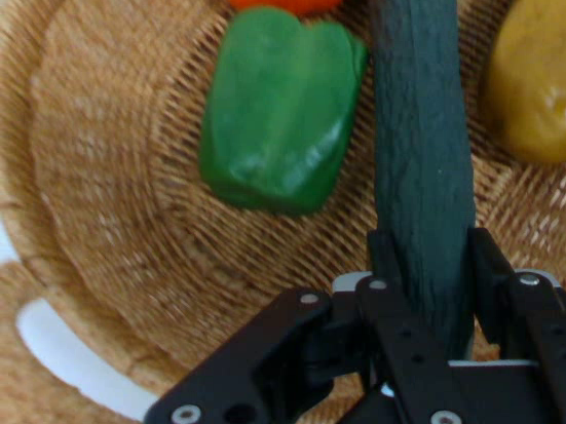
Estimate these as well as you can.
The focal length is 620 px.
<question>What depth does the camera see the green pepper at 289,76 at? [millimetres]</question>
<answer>About 245 millimeters.</answer>
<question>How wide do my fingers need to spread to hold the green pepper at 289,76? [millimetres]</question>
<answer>About 58 millimeters.</answer>
